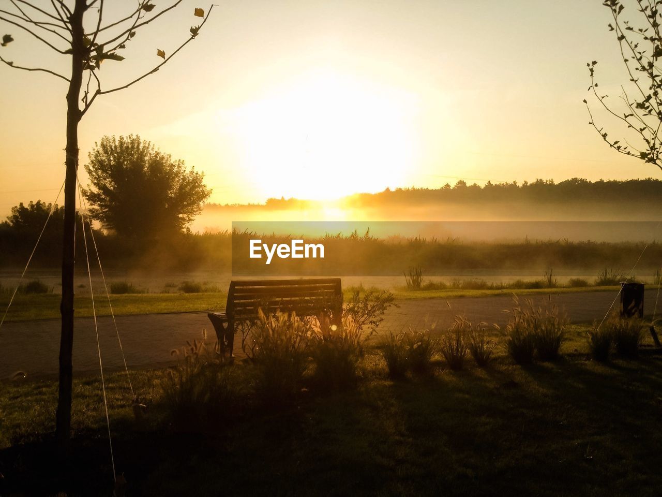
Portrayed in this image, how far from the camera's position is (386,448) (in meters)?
5.08

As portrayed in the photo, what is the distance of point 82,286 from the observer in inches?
1019

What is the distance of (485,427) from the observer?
18.5ft

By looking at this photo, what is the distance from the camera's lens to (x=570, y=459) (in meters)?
4.97

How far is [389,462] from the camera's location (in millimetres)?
4789

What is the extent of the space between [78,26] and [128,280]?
27734mm

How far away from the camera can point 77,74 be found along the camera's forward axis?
15.5 feet

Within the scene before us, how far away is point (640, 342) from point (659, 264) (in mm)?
38813

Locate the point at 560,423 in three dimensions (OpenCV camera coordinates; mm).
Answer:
(2312, 1765, 5855)

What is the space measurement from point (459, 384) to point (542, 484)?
280 centimetres

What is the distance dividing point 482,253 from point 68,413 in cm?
4422

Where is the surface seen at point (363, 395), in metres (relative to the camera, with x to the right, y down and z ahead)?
(0.38, 1.69, 6.66)

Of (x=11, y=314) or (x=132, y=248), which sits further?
(x=132, y=248)

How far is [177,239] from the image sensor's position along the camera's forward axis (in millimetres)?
45438

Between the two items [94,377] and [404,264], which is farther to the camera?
[404,264]

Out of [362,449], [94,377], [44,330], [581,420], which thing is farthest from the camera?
[44,330]

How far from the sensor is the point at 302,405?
6.31 m

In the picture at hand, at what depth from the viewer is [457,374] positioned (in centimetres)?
784

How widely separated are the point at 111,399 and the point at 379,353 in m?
4.22

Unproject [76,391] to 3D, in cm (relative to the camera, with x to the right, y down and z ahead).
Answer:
(-302, 169, 689)

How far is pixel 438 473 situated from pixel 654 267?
4271 cm

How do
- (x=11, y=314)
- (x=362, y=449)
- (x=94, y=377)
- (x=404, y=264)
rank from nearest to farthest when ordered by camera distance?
1. (x=362, y=449)
2. (x=94, y=377)
3. (x=11, y=314)
4. (x=404, y=264)

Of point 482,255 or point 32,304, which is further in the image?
point 482,255
